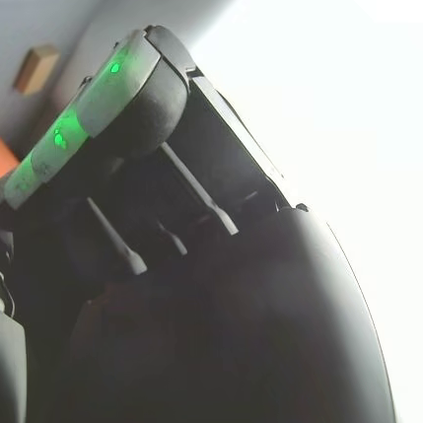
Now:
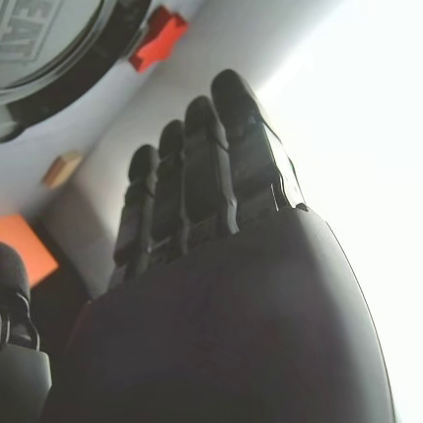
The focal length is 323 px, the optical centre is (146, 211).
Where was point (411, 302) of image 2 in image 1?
[416, 218]
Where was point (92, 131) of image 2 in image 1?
[70, 21]
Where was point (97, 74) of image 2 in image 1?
out of view
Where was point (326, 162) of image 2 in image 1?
[339, 55]
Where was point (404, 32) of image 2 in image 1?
out of view
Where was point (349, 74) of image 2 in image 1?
out of view
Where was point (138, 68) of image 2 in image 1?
out of view
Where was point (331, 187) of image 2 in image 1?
[342, 87]
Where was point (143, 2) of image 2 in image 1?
out of view
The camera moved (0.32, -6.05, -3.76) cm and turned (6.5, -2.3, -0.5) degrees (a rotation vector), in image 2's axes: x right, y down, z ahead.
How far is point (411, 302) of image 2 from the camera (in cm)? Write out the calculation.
Same point in image 1: (416, 218)
Lens distortion: small
Without the rotation = (416, 218) rotated by (-6.5, 2.3, 0.5) degrees = (441, 258)
Shift in y = 258 − 302 = -44 px
Pixels from centre = 258 − 211 = 47 px
Depth = (focal length × move down − pixels from centre × move ahead) / shift = (323 × (-6.05) − 47 × (-3.76)) / (-44) = (-1954.15 − (-176.72)) / (-44) = -1777.43 / (-44) = 40.4 cm
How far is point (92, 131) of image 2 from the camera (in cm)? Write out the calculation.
Same point in image 1: (70, 21)
Lens distortion: small
Without the rotation = (70, 21) rotated by (-6.5, 2.3, 0.5) degrees = (89, 68)
Shift in y = 68 − 131 = -63 px
Pixels from centre = 68 − 211 = -143 px
Depth = (focal length × move down − pixels from centre × move ahead) / shift = (323 × (-6.05) − (-143) × (-3.76)) / (-63) = (-1954.15 − 537.68) / (-63) = -2491.83 / (-63) = 39.6 cm
